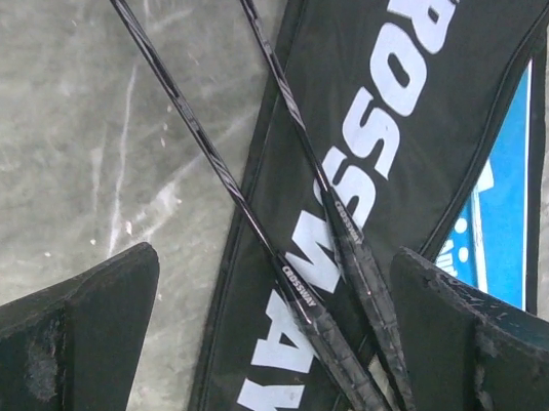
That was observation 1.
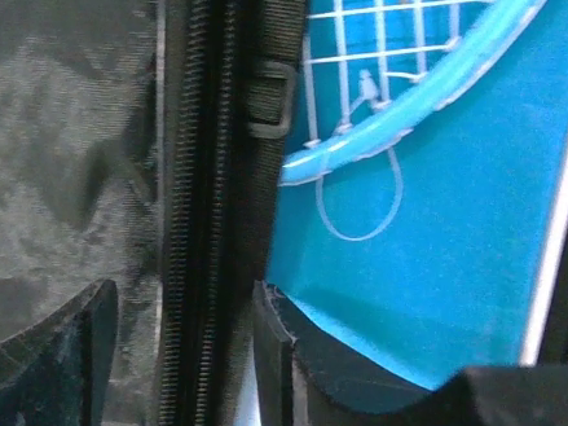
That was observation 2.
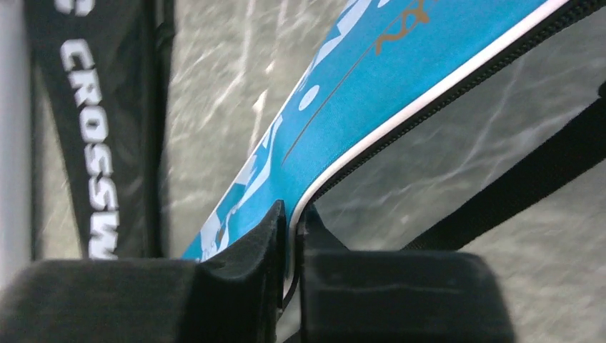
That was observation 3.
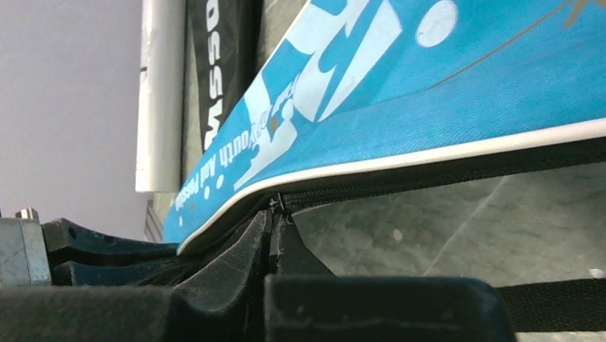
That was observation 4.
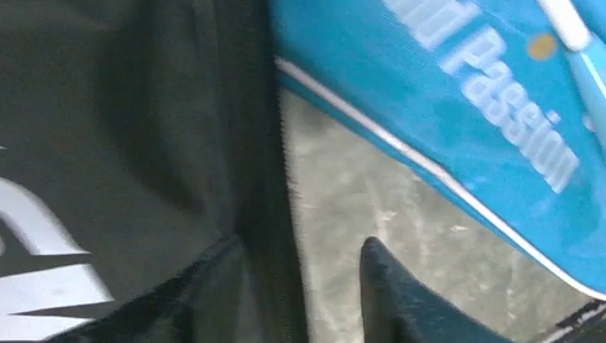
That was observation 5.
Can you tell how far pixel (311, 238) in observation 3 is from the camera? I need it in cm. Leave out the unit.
9.4
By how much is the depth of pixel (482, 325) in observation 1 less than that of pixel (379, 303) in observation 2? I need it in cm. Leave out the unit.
6.8
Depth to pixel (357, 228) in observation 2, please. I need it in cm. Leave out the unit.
14.4
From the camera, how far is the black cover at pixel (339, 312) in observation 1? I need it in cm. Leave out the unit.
31.5
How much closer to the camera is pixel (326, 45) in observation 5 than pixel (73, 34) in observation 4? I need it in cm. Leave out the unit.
49.8
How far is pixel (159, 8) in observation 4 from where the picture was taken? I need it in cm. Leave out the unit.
57.4
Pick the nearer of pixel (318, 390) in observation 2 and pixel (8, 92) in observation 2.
pixel (318, 390) in observation 2
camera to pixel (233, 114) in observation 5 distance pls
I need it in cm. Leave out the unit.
16.1
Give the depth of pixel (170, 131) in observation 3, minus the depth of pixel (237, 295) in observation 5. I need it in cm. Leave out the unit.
21.6
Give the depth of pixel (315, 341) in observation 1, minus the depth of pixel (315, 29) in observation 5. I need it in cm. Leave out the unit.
14.1
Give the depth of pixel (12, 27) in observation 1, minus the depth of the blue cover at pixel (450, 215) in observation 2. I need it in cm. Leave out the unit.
8.5
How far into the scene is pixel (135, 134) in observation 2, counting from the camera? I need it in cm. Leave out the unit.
14.1
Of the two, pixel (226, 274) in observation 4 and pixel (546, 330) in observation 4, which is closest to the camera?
pixel (226, 274) in observation 4
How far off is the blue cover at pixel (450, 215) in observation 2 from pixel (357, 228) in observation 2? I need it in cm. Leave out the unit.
2.2
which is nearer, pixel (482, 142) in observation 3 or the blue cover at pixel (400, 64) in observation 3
blue cover at pixel (400, 64) in observation 3
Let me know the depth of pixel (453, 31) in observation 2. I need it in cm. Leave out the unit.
12.2
